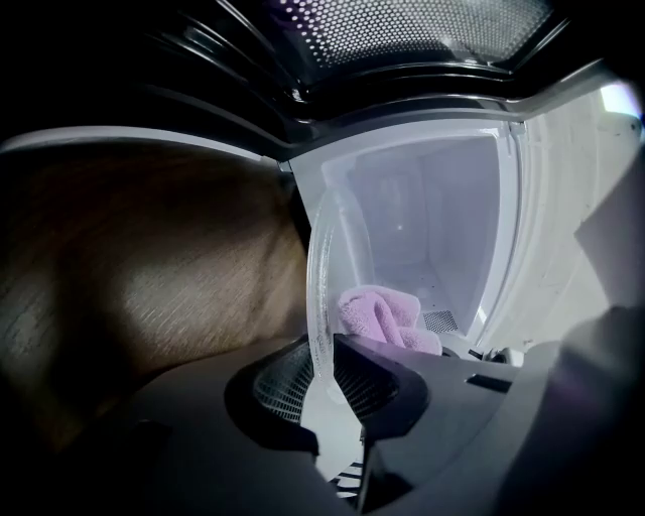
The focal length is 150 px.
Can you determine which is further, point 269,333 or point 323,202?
point 323,202

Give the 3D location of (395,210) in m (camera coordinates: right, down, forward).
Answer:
(0.193, -0.133, 0.367)

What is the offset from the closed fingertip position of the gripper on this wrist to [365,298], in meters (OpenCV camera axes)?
(0.027, -0.022, 0.010)

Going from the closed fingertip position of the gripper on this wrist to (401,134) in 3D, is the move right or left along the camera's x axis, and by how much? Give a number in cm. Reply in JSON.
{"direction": "right", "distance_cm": 6.0}

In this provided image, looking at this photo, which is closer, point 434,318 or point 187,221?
point 187,221

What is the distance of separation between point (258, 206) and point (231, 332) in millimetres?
99

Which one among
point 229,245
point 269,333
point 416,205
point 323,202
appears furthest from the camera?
point 416,205

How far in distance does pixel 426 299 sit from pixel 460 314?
0.246 ft

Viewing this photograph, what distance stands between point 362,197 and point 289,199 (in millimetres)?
272

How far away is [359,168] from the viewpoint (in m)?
0.322

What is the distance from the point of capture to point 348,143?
0.115 meters

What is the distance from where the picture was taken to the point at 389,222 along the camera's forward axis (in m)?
0.388

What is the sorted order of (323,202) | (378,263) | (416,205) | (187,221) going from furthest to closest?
(378,263) > (416,205) > (323,202) > (187,221)

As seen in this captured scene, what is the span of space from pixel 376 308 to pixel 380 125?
5.87 inches

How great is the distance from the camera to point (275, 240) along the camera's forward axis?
0.138 metres

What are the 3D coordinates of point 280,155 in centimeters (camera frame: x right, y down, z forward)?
(-3.4, -8.7, 11.0)

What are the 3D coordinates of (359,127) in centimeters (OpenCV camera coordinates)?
(2.8, -9.9, 9.0)

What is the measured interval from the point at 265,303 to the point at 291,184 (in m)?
0.141

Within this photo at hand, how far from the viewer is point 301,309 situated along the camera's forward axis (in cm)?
16.5

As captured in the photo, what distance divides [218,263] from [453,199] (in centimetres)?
37.8

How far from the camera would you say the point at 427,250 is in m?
0.375

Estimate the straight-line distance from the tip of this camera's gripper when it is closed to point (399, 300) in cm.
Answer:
6.6

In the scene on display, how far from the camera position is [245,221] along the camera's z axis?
0.345 ft

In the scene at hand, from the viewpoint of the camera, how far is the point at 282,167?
0.129 m

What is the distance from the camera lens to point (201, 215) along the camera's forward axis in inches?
2.85

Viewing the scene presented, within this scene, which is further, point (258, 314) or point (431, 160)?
point (431, 160)

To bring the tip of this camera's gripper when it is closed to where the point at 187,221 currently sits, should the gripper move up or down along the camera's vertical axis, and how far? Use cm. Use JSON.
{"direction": "up", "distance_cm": 7.4}
